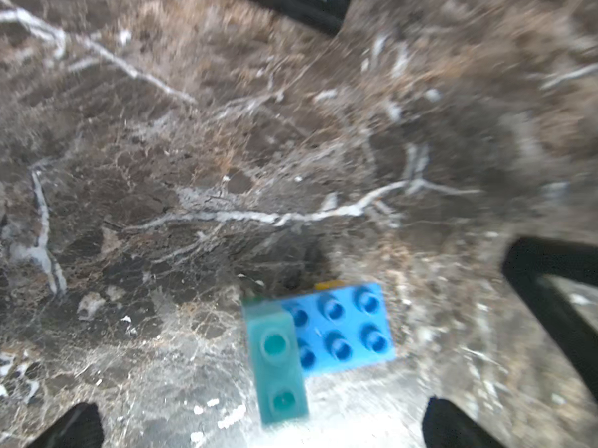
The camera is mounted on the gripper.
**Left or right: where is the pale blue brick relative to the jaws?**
Right, I think.

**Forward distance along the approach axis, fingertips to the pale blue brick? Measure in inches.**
2.0 inches in the pointing direction.

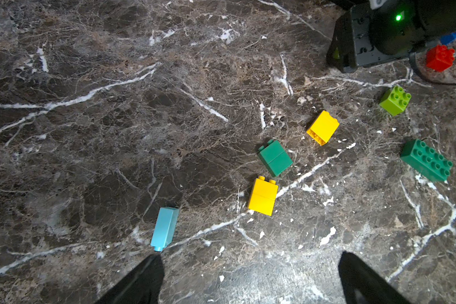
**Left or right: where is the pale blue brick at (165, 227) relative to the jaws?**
Left, I think.

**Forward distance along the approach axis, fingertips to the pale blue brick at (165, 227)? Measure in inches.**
3.6 inches in the pointing direction.

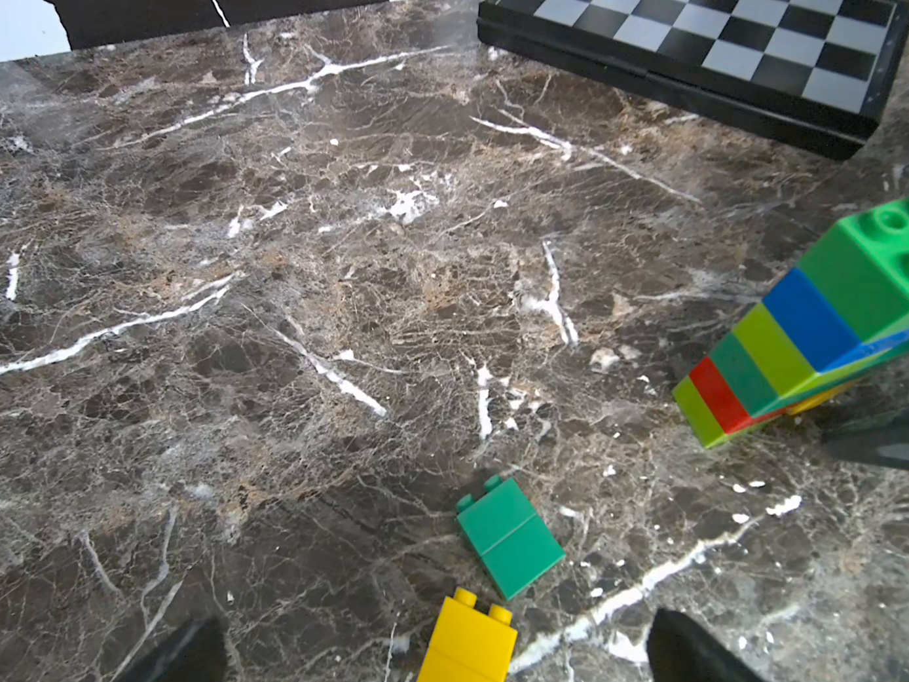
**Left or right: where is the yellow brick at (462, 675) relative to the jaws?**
Right, I think.

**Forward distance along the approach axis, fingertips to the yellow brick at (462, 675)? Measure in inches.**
1.7 inches in the pointing direction.

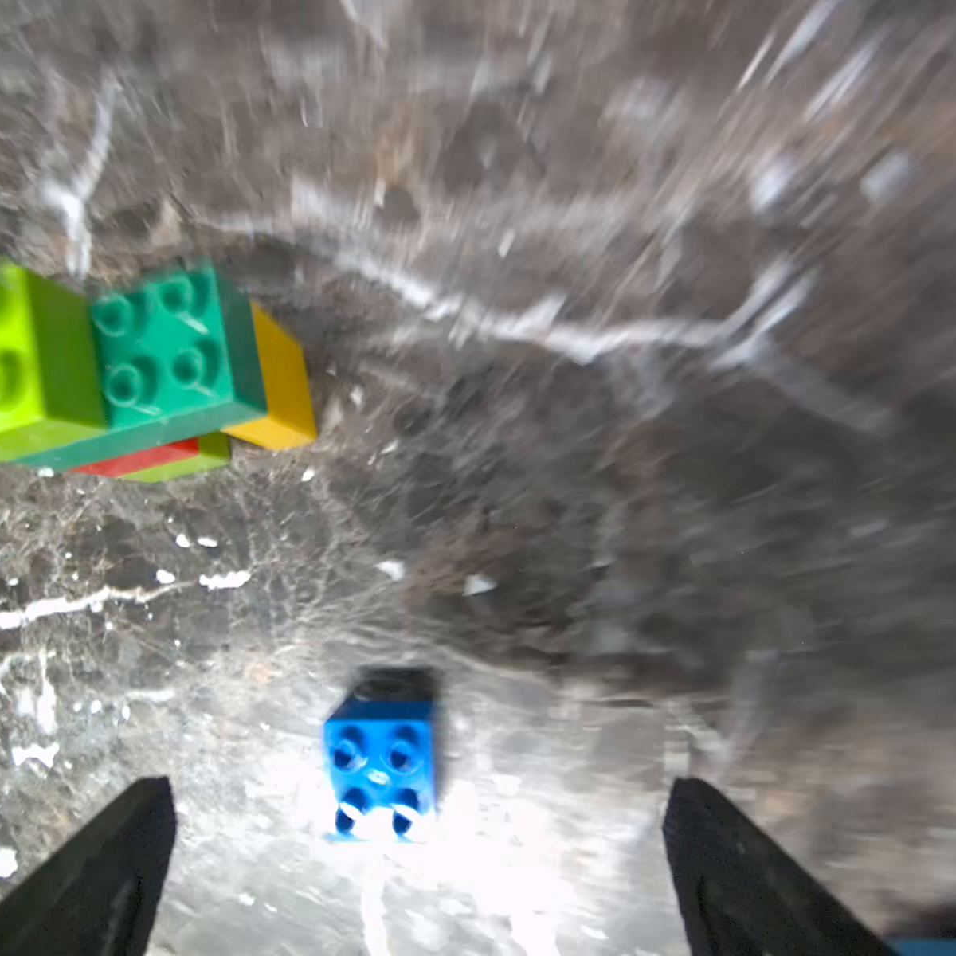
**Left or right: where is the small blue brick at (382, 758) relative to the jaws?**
Left, I think.

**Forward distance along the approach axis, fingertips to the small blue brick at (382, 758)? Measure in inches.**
1.6 inches in the pointing direction.

